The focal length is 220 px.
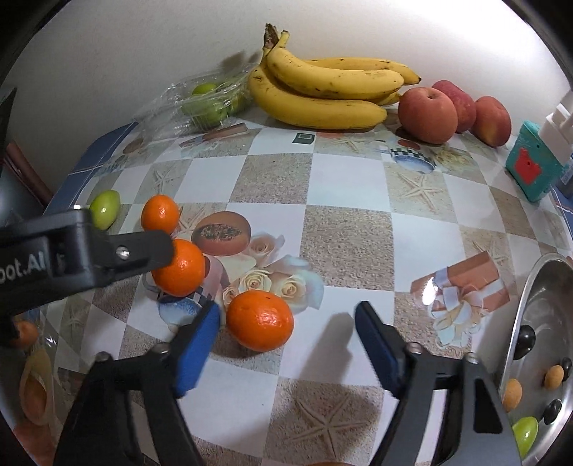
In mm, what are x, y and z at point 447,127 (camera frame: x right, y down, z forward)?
(173, -127, 160)

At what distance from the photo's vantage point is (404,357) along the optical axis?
66 millimetres

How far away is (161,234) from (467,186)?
10.13 inches

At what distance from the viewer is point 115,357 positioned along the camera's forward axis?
126 mm

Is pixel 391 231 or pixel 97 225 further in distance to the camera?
pixel 97 225

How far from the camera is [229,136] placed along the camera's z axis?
0.23 m

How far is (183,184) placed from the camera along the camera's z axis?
0.20 meters

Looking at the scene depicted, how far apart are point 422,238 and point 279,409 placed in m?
0.15

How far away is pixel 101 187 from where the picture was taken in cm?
23.8

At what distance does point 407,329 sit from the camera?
116mm

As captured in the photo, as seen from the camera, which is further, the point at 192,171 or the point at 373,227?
the point at 192,171

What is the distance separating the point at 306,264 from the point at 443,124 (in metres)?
0.21

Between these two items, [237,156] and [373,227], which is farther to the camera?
[237,156]

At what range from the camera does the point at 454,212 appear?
0.483ft

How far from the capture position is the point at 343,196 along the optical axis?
166 mm

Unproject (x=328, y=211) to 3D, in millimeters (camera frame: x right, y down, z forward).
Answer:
(33, -27, 162)

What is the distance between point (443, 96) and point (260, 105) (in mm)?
214
